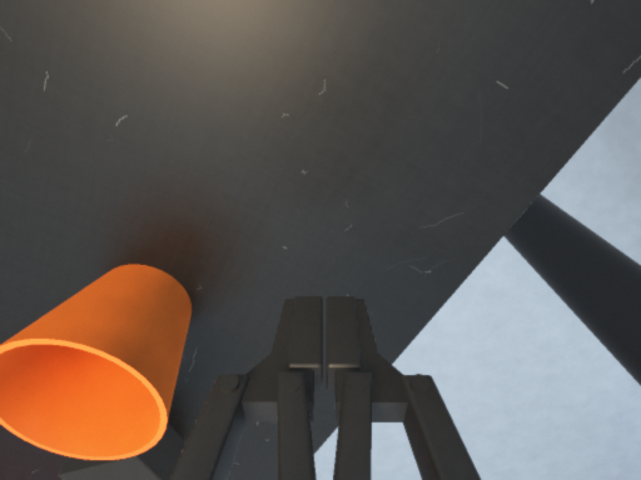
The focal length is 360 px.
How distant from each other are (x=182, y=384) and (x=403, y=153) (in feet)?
0.749

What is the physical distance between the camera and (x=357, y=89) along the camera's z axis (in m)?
0.173

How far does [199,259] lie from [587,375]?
54.55 inches

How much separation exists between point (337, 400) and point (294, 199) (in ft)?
0.428

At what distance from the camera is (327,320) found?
105mm

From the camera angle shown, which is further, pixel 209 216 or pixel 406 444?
pixel 406 444

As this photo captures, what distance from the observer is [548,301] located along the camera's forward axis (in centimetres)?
102.4

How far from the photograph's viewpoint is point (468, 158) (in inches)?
7.42

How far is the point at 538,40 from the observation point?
16.3 cm

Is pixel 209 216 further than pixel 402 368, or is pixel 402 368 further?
pixel 402 368

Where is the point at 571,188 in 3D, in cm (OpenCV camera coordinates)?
(59.3, -12.3, 86.2)

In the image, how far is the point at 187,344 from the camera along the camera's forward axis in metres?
0.254

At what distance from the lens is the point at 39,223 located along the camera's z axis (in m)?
0.209

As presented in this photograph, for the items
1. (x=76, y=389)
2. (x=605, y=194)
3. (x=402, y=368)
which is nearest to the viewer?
(x=76, y=389)

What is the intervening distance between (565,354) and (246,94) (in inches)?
51.14

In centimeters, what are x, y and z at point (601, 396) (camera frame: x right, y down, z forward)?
(93.2, 52.1, 120.9)

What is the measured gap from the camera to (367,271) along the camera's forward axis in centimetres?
22.3
